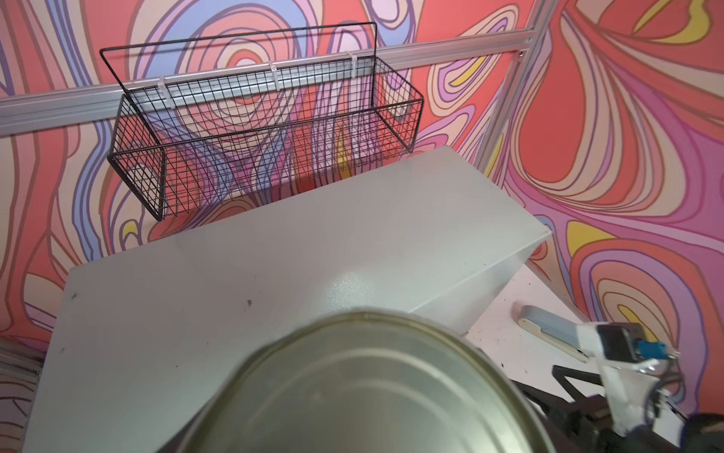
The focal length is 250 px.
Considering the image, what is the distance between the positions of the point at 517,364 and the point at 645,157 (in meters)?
0.45

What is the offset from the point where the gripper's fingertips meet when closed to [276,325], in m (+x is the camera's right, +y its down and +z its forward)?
(-0.084, 0.043, 0.151)

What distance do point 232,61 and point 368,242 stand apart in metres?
0.34

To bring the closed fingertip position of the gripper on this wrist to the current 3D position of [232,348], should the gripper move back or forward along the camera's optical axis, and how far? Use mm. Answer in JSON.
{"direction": "forward", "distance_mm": 137}

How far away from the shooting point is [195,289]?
268 millimetres

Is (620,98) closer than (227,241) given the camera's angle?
No

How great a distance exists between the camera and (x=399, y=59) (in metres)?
0.47

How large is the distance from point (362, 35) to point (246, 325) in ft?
1.54

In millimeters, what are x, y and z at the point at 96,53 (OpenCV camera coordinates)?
(-348, -204, 327)

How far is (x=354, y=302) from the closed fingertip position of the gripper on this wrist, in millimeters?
169

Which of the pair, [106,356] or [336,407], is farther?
[106,356]

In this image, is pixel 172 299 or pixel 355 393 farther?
pixel 172 299

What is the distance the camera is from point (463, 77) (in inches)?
23.69

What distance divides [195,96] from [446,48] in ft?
1.48

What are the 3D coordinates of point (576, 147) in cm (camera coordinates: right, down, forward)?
(47.9, -15.7, 57.2)

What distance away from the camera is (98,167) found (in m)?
0.40

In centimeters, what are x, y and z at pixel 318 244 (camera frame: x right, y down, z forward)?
(-5.6, 2.5, 30.7)

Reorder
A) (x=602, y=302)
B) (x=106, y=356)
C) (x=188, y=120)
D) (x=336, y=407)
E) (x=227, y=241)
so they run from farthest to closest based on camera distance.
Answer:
(x=602, y=302) → (x=188, y=120) → (x=227, y=241) → (x=106, y=356) → (x=336, y=407)

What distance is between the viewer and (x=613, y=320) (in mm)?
607

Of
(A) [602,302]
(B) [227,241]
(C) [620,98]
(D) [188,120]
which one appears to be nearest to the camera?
(B) [227,241]

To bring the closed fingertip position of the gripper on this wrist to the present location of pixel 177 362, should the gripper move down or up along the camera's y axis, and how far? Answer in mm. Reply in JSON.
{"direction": "down", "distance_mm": 65}

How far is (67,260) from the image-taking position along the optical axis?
0.47 metres

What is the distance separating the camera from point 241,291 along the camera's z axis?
0.878 feet

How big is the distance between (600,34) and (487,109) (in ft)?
0.81

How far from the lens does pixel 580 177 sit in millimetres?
581

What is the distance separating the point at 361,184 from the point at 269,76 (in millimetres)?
209

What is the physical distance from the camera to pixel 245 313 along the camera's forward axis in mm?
252
